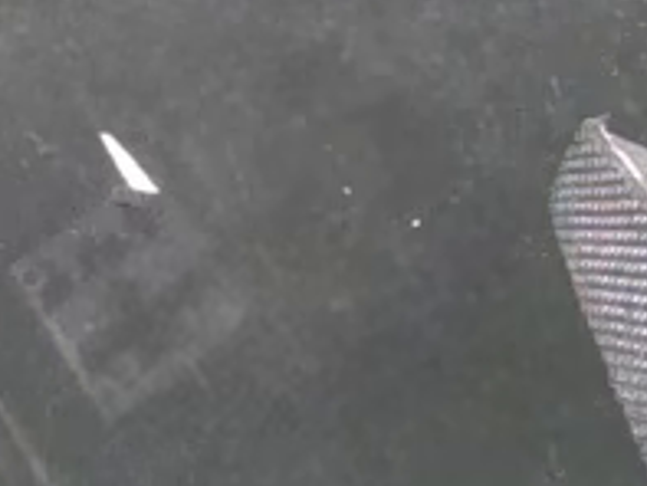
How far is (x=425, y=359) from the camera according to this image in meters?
0.258

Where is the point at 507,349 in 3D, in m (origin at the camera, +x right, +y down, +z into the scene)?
(0.040, 0.024, 0.256)

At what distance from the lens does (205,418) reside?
0.856ft

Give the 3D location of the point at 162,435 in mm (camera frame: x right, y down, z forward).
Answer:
(-40, 47, 261)

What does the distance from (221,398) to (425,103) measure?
0.088m

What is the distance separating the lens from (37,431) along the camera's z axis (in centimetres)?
26.5

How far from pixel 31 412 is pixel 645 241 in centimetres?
18.7

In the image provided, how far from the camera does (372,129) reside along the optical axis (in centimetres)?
27.2

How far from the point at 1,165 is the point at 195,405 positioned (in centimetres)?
8.6

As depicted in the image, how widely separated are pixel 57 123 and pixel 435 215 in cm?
10.3

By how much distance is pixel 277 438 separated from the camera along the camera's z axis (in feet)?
0.845

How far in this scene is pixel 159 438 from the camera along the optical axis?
26.1cm

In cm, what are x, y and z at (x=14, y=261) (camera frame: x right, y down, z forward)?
(-8.2, 0.5, 27.7)

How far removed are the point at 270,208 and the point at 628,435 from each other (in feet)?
0.309

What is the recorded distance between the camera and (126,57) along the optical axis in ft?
0.938

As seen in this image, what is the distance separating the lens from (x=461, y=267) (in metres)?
0.262

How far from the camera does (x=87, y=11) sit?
0.954ft
